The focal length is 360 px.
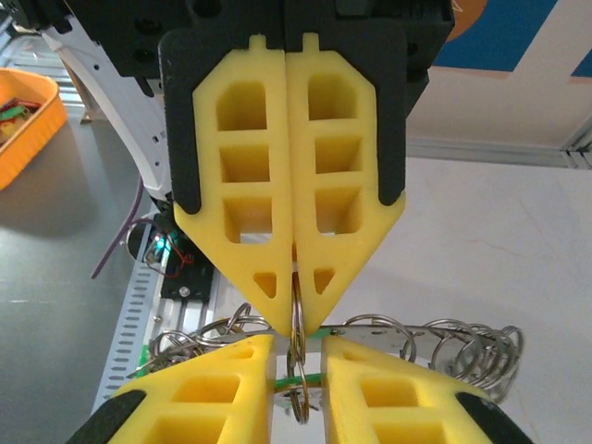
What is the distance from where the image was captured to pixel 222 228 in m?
0.077

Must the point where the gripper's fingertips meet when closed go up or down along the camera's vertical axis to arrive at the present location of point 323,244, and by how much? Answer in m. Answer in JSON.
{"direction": "up", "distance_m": 0.029}

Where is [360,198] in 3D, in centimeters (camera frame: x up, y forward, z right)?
(0.5, 7.9, 1.4)

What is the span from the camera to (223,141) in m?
0.075

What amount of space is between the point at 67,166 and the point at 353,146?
27.12 inches

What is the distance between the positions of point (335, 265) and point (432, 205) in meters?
0.609

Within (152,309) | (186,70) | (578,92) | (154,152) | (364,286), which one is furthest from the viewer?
(578,92)

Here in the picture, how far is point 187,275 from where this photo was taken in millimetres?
529

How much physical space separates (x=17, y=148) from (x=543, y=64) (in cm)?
91.4

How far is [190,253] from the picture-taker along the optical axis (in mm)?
537

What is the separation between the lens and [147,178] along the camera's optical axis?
0.420 meters

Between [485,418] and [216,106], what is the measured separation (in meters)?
0.073

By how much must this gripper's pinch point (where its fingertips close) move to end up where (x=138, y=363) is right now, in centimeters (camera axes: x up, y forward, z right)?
(-14.9, 37.1, -20.2)

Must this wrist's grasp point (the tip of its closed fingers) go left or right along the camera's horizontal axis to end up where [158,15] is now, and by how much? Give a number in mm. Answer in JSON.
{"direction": "left", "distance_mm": 34}

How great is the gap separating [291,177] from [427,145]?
0.747 meters

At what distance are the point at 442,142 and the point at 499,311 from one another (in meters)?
0.375

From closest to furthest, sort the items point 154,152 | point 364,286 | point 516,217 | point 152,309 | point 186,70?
point 186,70 → point 154,152 → point 152,309 → point 364,286 → point 516,217

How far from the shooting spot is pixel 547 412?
0.466 metres

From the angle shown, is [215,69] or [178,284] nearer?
[215,69]

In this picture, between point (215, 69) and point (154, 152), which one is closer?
point (215, 69)

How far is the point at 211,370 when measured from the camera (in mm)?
72

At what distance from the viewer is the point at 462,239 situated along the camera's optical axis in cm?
60.5

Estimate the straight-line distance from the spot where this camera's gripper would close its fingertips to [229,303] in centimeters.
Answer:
44.1

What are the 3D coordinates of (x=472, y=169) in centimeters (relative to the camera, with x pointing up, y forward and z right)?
(10.1, 69.6, 34.2)

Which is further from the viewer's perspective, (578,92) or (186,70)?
(578,92)

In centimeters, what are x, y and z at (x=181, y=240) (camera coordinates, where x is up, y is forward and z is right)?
(-2.7, 51.7, -16.0)

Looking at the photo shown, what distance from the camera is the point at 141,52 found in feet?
0.328
